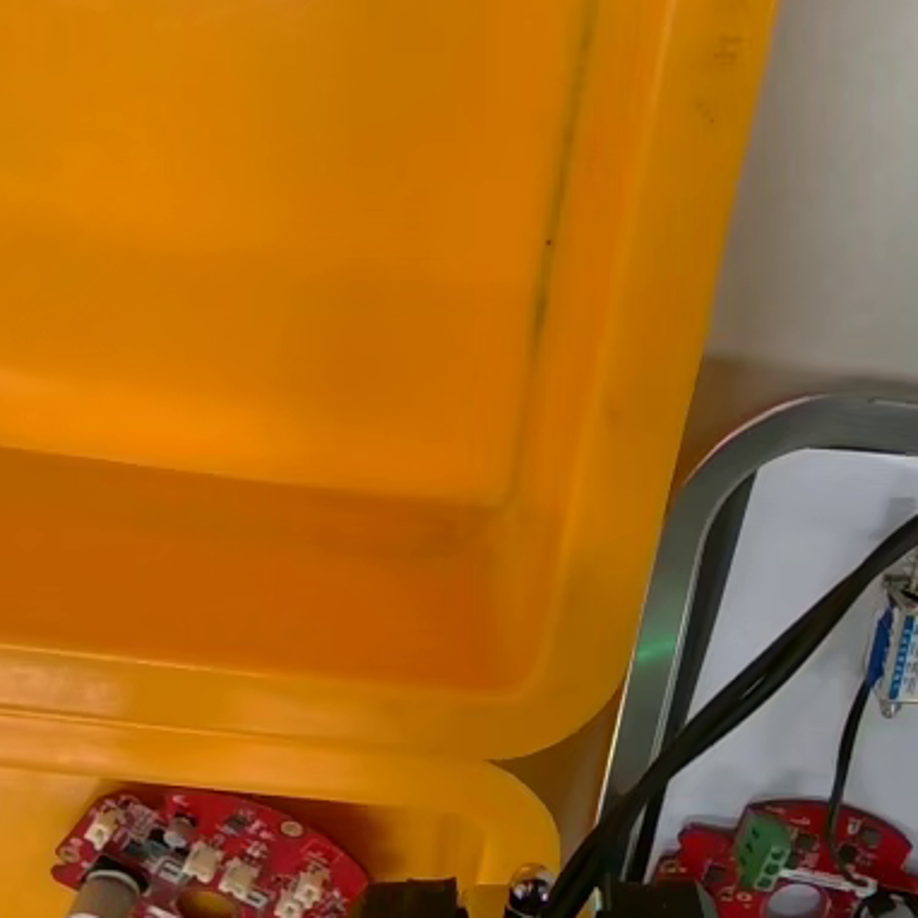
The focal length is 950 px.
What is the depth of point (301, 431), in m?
0.221
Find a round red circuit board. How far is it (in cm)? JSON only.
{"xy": [205, 880], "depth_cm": 25.7}
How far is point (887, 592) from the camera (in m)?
0.239
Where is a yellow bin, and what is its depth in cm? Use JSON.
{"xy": [354, 212], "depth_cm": 20.1}
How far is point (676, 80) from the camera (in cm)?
13.1
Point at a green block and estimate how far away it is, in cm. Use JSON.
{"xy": [762, 849], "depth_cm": 26.3}
